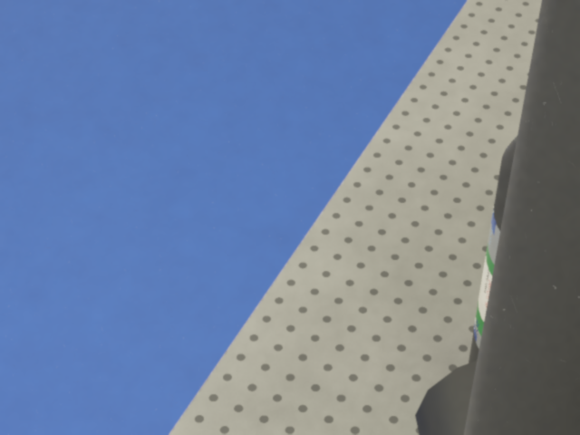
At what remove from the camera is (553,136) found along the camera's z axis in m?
0.41

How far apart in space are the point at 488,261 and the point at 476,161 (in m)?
0.24

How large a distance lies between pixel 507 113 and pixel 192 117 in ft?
4.75

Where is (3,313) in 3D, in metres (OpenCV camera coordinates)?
(-0.480, 0.160, 2.060)

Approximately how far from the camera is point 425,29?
2.60 metres

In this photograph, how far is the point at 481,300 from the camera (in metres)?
0.77

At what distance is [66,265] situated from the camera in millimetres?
2134

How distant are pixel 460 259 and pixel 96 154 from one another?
1524 millimetres

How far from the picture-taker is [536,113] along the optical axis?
414 millimetres

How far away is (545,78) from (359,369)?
17.81 inches

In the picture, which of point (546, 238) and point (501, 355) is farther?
point (501, 355)

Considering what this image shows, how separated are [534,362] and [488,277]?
10.36 inches

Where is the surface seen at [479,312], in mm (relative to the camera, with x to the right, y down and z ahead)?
(120, 60, 774)

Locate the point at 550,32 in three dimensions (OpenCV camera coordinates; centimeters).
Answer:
(8.3, -5.9, 39.2)

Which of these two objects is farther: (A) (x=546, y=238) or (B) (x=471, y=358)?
(B) (x=471, y=358)

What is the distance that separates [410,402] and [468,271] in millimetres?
126

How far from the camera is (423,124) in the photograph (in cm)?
100.1

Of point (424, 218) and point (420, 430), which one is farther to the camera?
point (424, 218)

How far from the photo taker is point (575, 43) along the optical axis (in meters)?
0.38

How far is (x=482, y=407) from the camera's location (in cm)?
53.2

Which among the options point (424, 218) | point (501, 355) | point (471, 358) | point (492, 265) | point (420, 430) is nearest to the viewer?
point (501, 355)

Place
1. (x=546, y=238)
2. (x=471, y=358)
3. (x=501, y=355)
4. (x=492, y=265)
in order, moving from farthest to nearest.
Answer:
(x=471, y=358) > (x=492, y=265) > (x=501, y=355) > (x=546, y=238)

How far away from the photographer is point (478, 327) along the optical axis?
0.78m
